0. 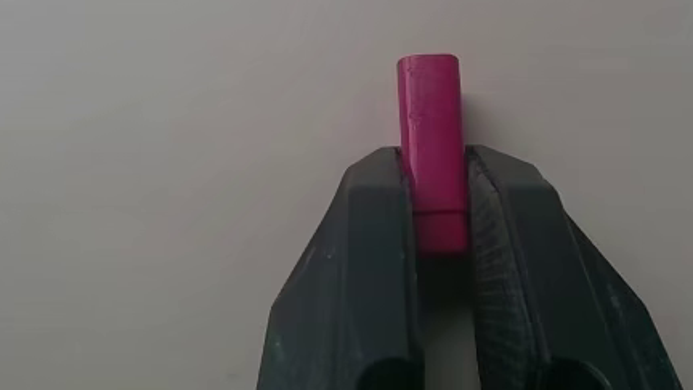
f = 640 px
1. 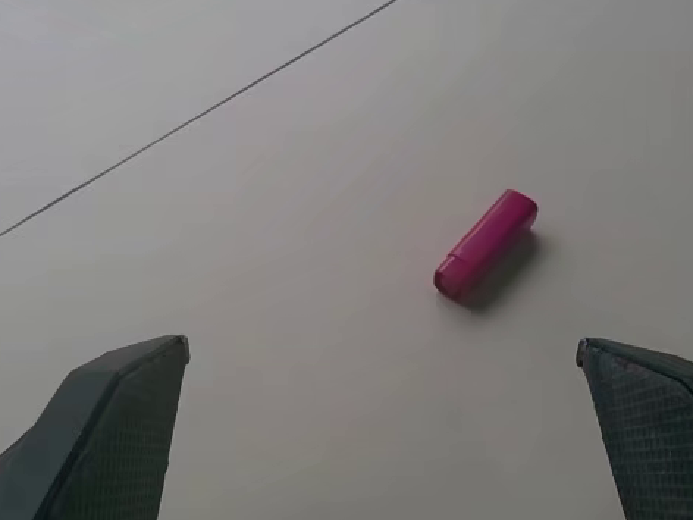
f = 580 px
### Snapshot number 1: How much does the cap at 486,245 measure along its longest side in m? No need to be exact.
Best guess, 0.04 meters.

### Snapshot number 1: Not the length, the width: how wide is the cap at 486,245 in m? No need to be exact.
Maybe 0.01 meters.

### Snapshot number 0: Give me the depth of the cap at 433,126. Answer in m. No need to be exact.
It's about 0.09 meters away.

